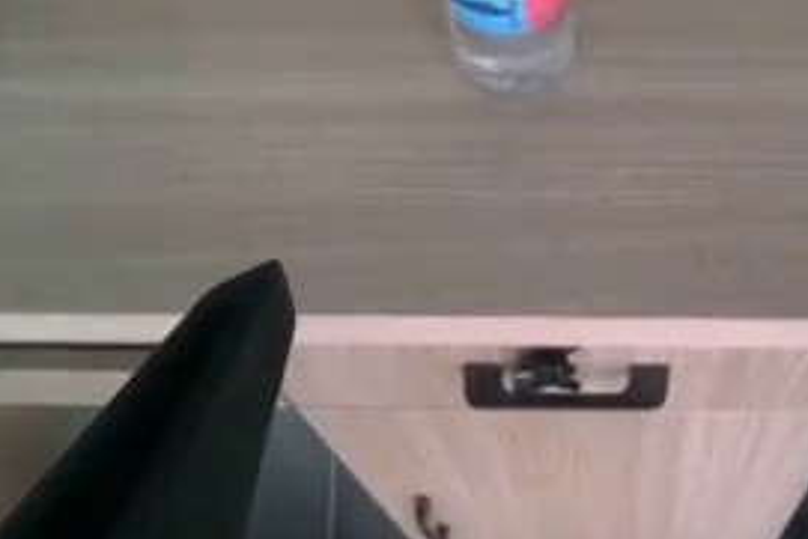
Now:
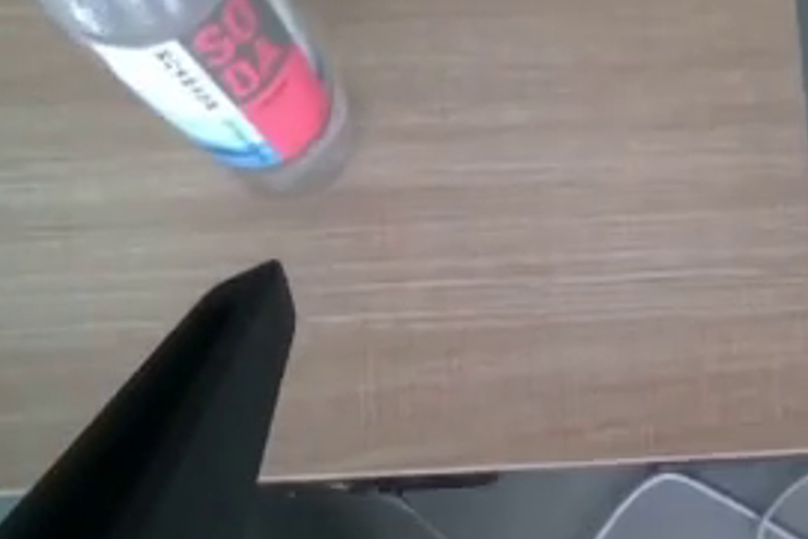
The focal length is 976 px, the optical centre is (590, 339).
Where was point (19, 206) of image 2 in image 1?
[285, 98]
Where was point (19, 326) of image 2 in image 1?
[273, 185]
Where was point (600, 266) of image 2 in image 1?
[784, 165]
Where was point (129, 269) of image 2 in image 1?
[372, 147]
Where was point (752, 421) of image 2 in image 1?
out of view
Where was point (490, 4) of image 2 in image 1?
out of view
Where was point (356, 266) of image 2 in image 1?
[568, 154]
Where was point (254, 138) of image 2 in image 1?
out of view
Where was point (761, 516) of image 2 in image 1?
out of view
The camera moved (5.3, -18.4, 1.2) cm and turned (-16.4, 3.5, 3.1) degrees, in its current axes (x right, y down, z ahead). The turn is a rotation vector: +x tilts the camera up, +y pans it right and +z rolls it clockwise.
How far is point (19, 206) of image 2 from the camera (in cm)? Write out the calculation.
In image 1: (285, 98)
Lens distortion: small
Without the rotation = (285, 98) rotated by (16.4, -3.5, -3.1) degrees = (153, -218)
Disparity in y = -218 - 206 = -424 px
Pixels from centre = -218 - 339 = -557 px
Depth = (focal length * move down - pixels from centre * move ahead) / disparity = (976 * (-18.4) - (-557) * 1.2) / (-424) = (-17958.4 - (-668.4)) / (-424) = -17290 / (-424) = 40.8 cm
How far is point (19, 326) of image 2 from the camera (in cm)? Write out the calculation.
In image 1: (273, 185)
Lens distortion: small
Without the rotation = (273, 185) rotated by (16.4, -3.5, -3.1) degrees = (156, -109)
Disparity in y = -109 - 326 = -435 px
Pixels from centre = -109 - 339 = -448 px
Depth = (focal length * move down - pixels from centre * move ahead) / disparity = (976 * (-18.4) - (-448) * 1.2) / (-435) = (-17958.4 - (-537.6)) / (-435) = -17420.8 / (-435) = 40.0 cm
